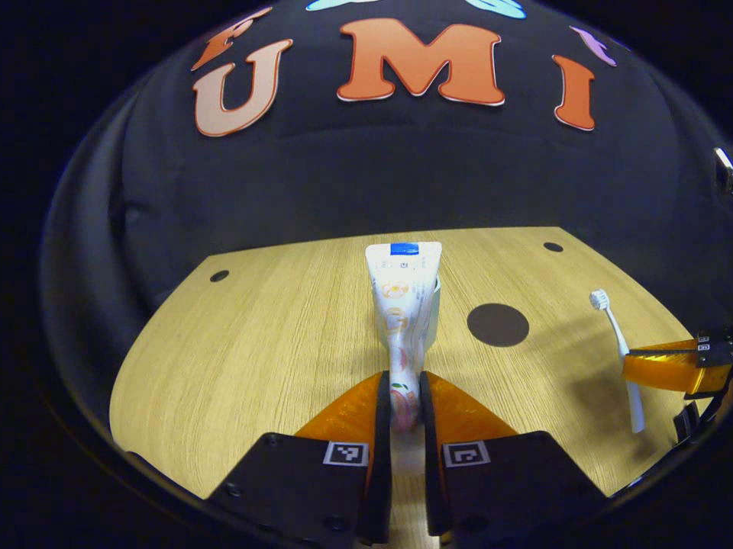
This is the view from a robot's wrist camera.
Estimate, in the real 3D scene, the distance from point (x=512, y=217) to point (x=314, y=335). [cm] Around 61.6 cm, point to point.
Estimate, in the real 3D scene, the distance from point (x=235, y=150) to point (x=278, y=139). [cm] Around 12.3 cm, point to point.
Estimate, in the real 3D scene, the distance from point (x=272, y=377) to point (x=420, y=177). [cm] Around 54.6 cm, point to point.
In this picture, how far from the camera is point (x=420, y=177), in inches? Looks like 20.8 in.
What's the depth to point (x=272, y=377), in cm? 29.1 cm from the camera.
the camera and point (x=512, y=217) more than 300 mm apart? Yes
